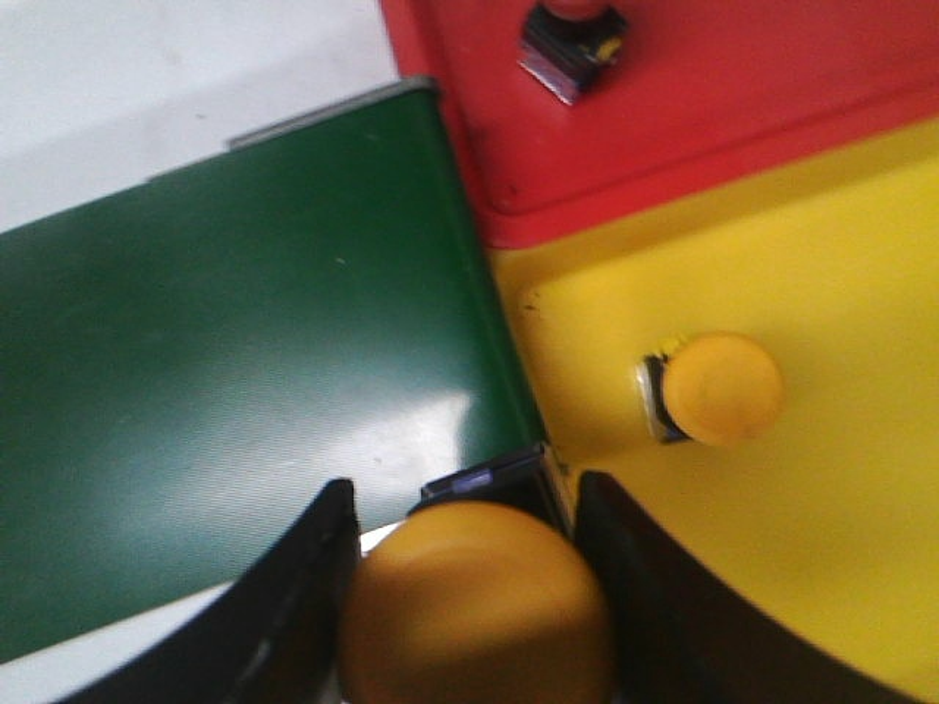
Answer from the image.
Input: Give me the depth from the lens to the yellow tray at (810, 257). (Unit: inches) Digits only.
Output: 12.3
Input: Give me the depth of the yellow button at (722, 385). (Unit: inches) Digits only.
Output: 9.2
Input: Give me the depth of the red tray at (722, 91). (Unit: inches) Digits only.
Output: 12.9
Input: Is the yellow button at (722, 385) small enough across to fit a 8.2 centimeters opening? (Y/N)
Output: Y
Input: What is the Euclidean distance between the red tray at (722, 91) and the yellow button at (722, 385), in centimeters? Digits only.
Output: 15.9
